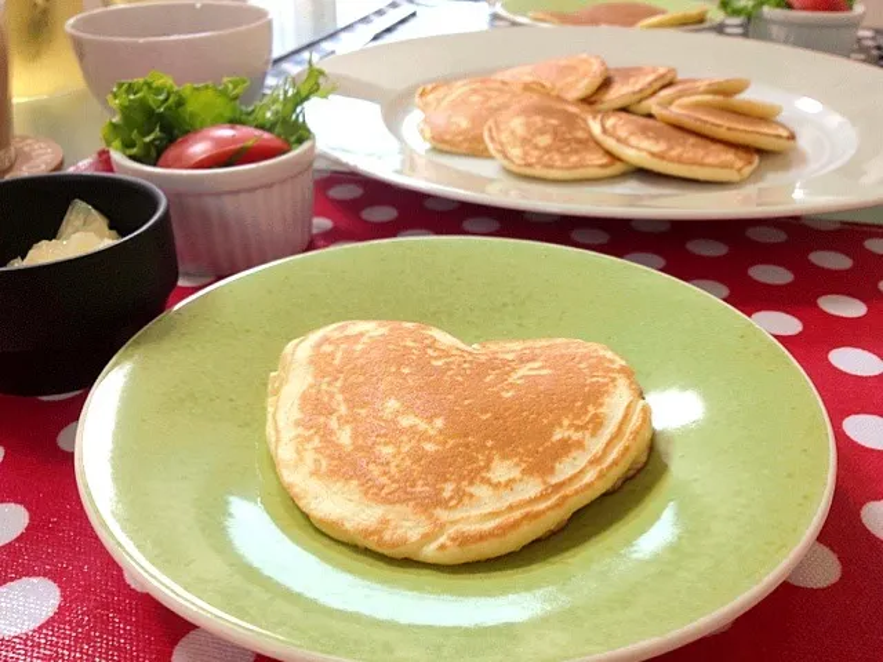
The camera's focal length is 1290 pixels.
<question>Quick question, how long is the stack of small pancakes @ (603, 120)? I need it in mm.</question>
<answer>191 millimetres</answer>
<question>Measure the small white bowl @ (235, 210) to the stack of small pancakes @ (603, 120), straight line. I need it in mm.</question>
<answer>198 millimetres</answer>
